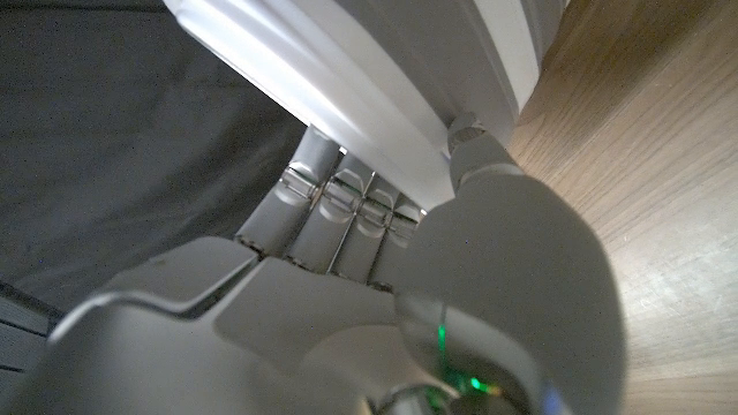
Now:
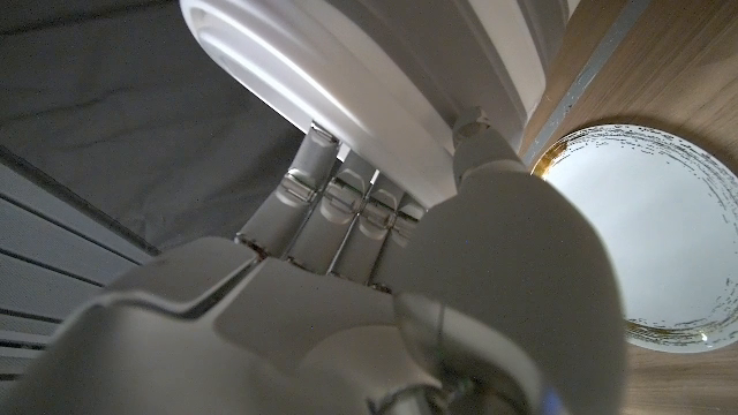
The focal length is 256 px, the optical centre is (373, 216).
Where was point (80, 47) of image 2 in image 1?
out of view
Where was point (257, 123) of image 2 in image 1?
[157, 135]
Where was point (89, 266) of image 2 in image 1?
out of view
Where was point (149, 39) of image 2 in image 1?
out of view
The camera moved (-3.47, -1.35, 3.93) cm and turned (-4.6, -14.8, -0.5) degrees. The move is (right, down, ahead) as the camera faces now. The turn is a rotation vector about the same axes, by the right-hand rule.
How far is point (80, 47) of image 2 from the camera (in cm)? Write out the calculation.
Same point in image 1: out of view, so can't triangulate
Depth by eye: about 34.9 cm
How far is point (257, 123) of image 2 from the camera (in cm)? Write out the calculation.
Same point in image 1: (157, 135)
Lens distortion: small
Corrected for the turn = (157, 135) rotated by (4.6, 14.8, 0.5) degrees = (249, 125)
Parallax in x = 249 - 257 = -8 px, too small to triangulate
Depth by eye: about 50.2 cm
